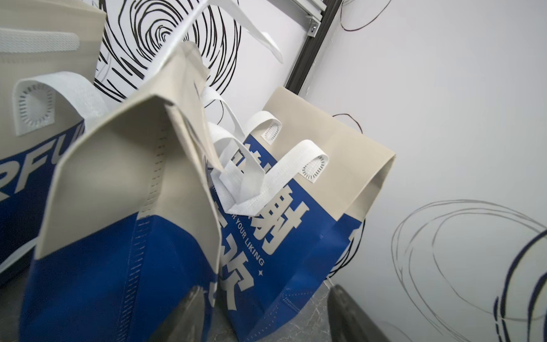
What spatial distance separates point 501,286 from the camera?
0.926 feet

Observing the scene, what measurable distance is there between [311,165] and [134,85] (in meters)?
0.40

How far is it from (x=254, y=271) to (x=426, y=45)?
1.428ft

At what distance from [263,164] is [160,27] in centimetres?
32.5

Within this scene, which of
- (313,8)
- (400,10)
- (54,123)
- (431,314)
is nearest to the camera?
(54,123)

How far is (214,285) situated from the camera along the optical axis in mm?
112

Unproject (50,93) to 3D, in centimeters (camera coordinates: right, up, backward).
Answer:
(-14.5, 4.7, -13.0)

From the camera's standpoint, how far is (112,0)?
33.1 cm

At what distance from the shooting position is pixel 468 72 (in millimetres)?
326

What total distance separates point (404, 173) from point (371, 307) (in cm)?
24.3

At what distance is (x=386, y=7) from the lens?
423 millimetres

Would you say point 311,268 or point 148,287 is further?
point 311,268

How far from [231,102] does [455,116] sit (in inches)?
17.38

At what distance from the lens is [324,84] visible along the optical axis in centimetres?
52.1

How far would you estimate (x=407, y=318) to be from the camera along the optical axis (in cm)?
35.6

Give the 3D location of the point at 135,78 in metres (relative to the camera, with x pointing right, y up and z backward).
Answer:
(-0.271, 0.169, -0.400)

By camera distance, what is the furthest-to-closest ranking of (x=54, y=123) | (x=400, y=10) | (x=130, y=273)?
(x=400, y=10), (x=54, y=123), (x=130, y=273)

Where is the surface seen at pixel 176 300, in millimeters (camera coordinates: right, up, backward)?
(-64, -81, -134)

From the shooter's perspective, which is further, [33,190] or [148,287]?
[33,190]

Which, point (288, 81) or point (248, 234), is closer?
point (248, 234)

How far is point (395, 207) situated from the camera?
0.38 metres

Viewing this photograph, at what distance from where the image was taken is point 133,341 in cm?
14.8

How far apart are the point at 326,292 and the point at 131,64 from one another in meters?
0.54
